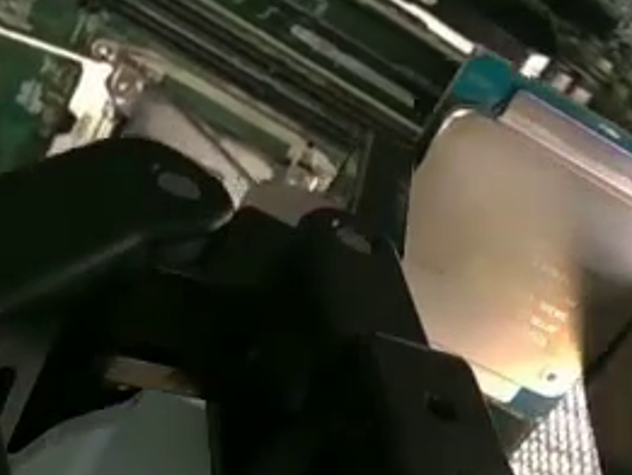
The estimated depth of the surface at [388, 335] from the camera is 96mm.
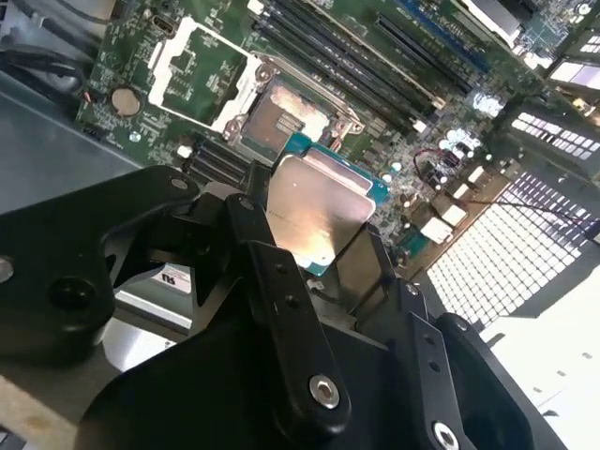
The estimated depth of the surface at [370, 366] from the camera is 81mm.
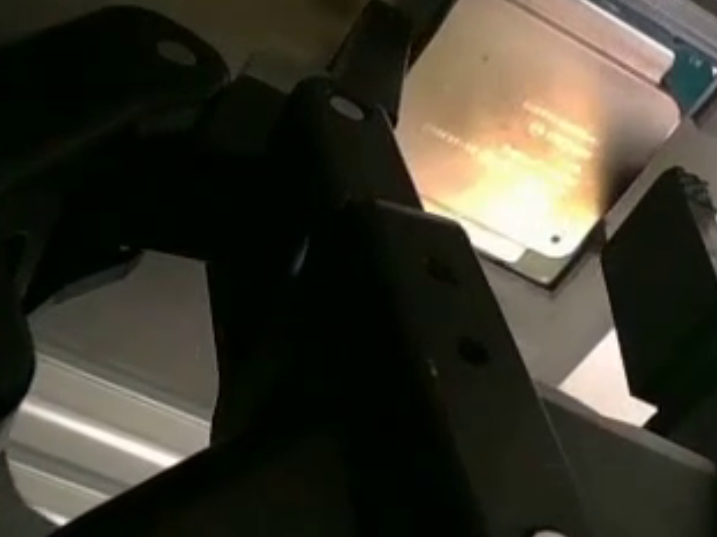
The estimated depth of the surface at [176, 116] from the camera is 103mm.
